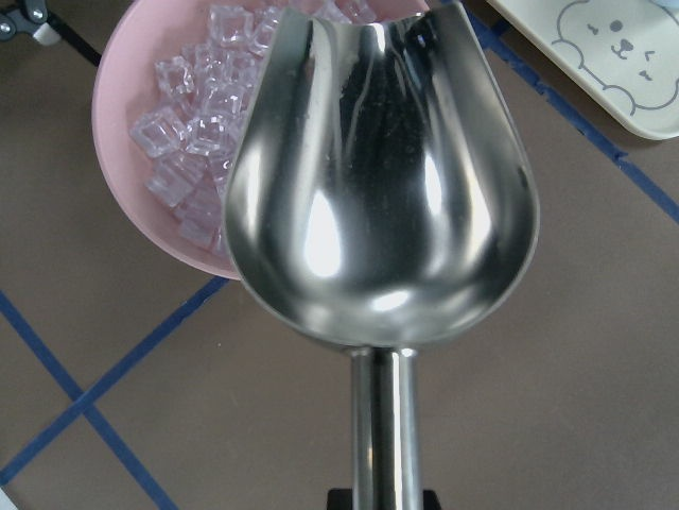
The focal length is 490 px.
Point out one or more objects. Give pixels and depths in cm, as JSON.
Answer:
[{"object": "steel scoop", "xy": [382, 181], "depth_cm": 13.0}, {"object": "pink bowl", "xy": [107, 118], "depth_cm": 28.2}]

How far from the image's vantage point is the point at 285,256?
0.125 meters

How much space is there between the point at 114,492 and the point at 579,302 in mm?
351

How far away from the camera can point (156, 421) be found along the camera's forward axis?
1.135 ft

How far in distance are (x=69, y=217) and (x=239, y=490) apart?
23.4 cm

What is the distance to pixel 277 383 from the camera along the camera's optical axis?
1.132 ft

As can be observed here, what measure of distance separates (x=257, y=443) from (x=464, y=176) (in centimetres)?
27.6

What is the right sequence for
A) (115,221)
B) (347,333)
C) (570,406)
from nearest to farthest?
1. (347,333)
2. (570,406)
3. (115,221)

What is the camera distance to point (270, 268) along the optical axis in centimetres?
12.5

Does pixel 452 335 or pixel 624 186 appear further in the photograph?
pixel 624 186

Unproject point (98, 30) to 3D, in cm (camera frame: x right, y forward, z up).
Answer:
(-19.1, 38.5, 17.6)

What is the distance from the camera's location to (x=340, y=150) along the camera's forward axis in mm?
131

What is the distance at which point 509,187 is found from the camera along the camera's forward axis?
0.133 m

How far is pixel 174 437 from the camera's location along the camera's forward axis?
0.344m

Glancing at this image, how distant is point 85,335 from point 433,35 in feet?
1.063

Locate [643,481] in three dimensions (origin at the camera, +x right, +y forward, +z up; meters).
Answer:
(0.202, 0.326, -0.153)

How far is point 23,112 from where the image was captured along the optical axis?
38.0 centimetres

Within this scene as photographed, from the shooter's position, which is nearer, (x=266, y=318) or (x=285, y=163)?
(x=285, y=163)
